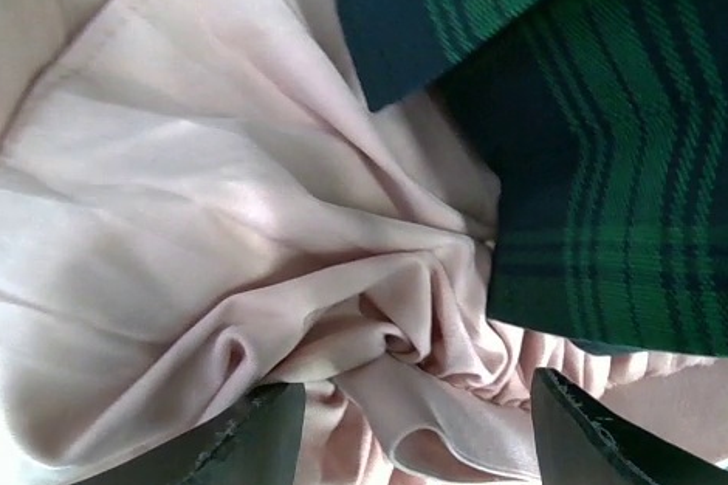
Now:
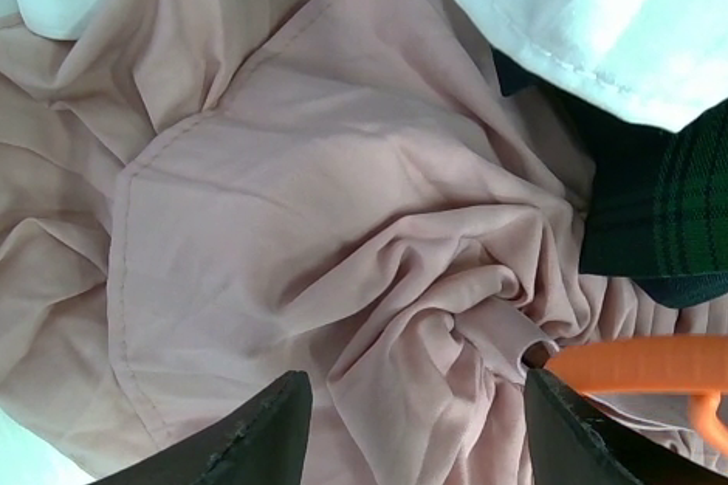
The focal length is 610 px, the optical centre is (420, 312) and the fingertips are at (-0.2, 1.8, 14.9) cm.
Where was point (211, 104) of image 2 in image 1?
out of view
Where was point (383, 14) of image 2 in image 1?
[217, 6]
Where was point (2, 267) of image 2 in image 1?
out of view
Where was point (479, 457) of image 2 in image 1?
out of view
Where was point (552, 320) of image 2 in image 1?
[456, 373]
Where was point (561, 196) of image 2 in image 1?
[457, 229]
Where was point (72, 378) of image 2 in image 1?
out of view
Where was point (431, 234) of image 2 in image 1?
[271, 313]
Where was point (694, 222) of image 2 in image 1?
[612, 284]
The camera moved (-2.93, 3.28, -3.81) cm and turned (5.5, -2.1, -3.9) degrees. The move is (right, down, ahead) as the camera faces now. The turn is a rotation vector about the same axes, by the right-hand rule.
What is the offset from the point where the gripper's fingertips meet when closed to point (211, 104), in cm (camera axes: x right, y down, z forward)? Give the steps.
In image 1: out of view, so can't triangulate
Depth by eye ≈ 18.5 cm
Right of the camera = (x - centre x) * depth / focal length = (211 - 420) * 18.5 / 610 = -6.3 cm
Down from the camera = (y - centre y) * depth / focal length = (104 - 312) * 18.5 / 610 = -6.3 cm
From the fingertips = (right, down, depth) - fingertips = (-6.3, -6.3, 18.5) - (-0.2, 1.8, 14.9) = (-6.1, -8.1, 3.6) cm
Between the fingers? no
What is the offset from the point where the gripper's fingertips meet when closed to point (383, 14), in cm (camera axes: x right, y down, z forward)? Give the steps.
In image 1: (217, 6)
Lens distortion: small
Corrected for the turn = (217, 6) rotated by (-5.5, 2.1, 3.9) degrees = (268, 67)
Disparity in x = 268 - 383 = -115 px
Pixels from centre = 268 - 420 = -152 px
Depth = (focal length * move right - pixels from centre * move ahead) / disparity = (610 * (-2.93) - (-152) * (-3.81)) / (-115) = (-1787.3 - 579.12) / (-115) = -2366.42 / (-115) = 20.6 cm
Right of the camera = (x - centre x) * depth / focal length = (383 - 420) * 20.6 / 610 = -1.2 cm
Down from the camera = (y - centre y) * depth / focal length = (14 - 312) * 20.6 / 610 = -10.1 cm
From the fingertips = (right, down, depth) - fingertips = (-1.2, -10.1, 20.6) - (-0.2, 1.8, 14.9) = (-1.0, -11.9, 5.7) cm
Between the fingers? no
